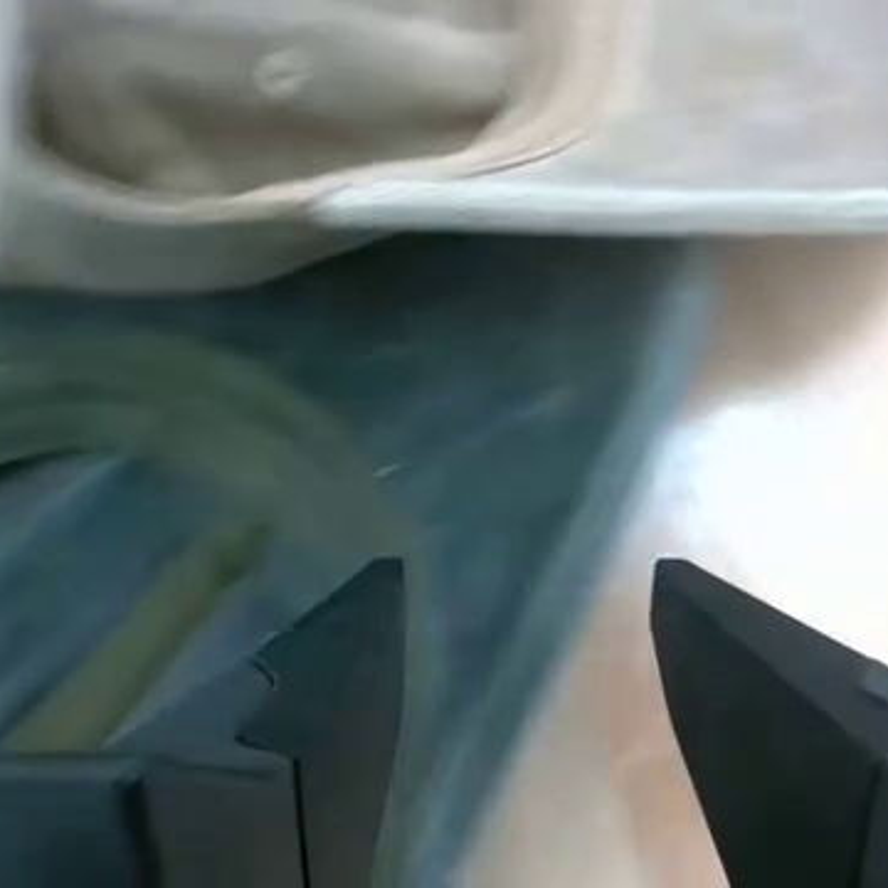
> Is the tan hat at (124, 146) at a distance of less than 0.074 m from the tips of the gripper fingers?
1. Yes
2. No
2
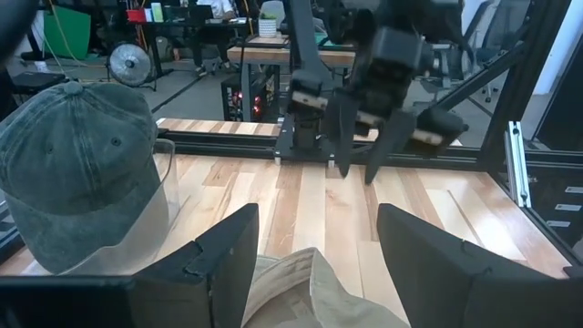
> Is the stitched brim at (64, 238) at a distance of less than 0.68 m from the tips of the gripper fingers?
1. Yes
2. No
1
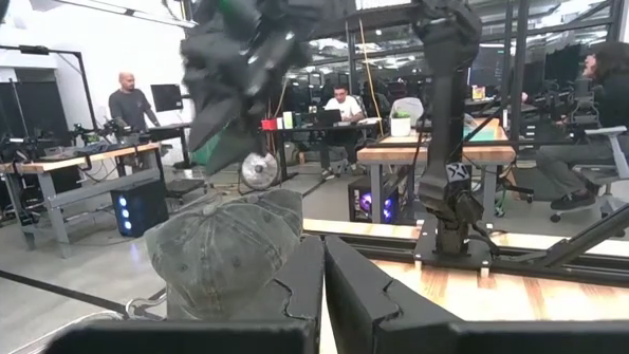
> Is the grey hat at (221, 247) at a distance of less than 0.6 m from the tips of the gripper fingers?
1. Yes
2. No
1
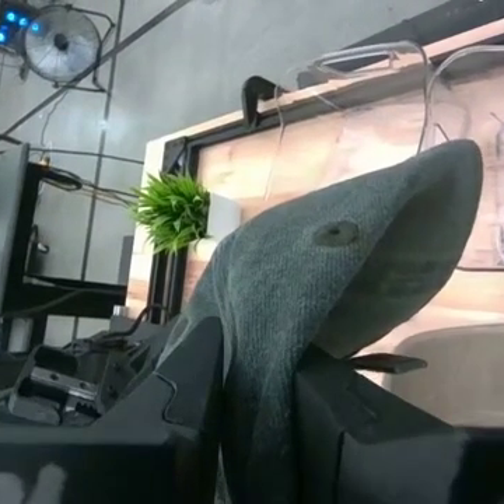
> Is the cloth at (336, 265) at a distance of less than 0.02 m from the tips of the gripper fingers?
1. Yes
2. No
2
